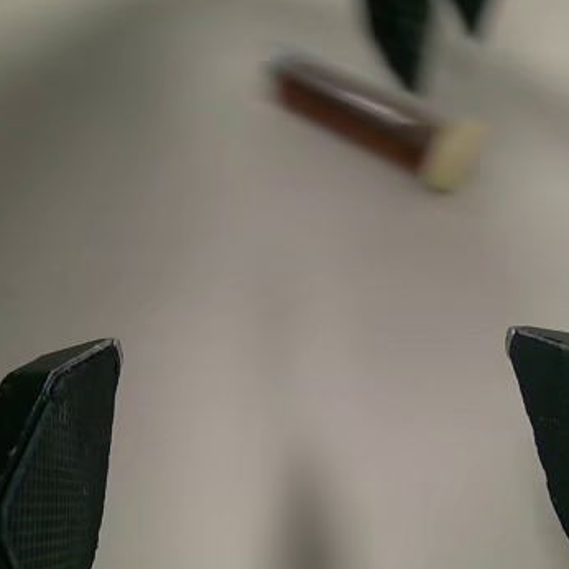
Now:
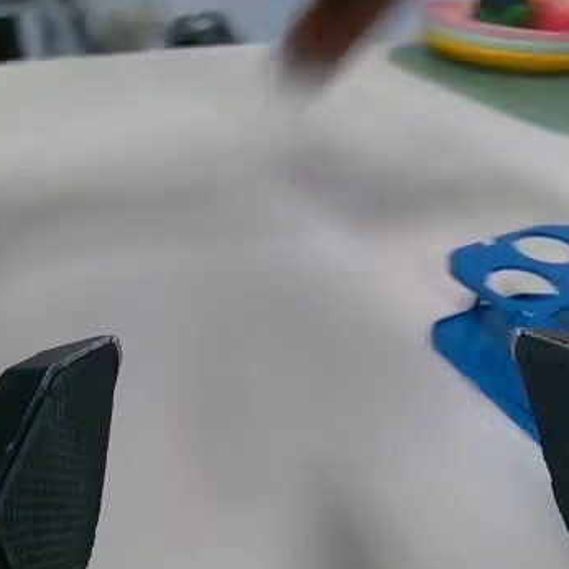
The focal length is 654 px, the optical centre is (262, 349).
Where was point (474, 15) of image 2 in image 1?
out of view
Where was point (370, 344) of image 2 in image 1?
[558, 247]
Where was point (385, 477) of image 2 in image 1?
hidden
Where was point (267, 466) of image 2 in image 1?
[434, 318]
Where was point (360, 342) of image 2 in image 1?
[548, 242]
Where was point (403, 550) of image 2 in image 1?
hidden
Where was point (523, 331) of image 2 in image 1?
on the gripper
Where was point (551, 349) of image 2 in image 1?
on the gripper
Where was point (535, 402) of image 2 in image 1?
on the gripper
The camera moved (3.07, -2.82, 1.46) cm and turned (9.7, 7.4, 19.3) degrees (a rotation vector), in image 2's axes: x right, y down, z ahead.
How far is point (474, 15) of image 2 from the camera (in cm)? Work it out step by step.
Match in image 1: out of view, so can't triangulate
Depth ≈ 64.9 cm
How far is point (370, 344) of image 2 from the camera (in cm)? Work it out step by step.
Match in image 1: (558, 247)
Lens distortion: small
Corrected for the turn = (558, 247) rotated by (-9.7, -7.4, -19.3) degrees = (429, 286)
Shift in x = 429 − 370 = 59 px
Pixels from centre = 429 − 262 = 167 px
Depth = (focal length × move right − pixels from centre × move ahead) / shift = (654 × 3.07 − 167 × 1.46) / 59 = (2007.78 − 243.82) / 59 = 1763.96 / 59 = 29.9 cm
